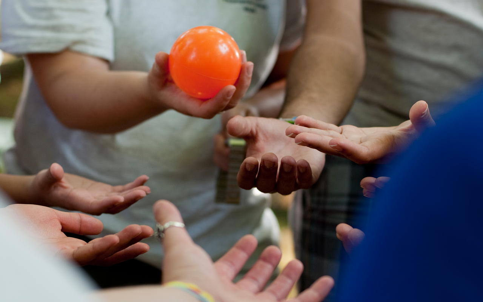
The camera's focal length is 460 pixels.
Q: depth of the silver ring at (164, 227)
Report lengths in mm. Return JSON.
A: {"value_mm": 305}
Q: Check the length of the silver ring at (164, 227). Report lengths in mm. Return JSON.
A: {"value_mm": 21}
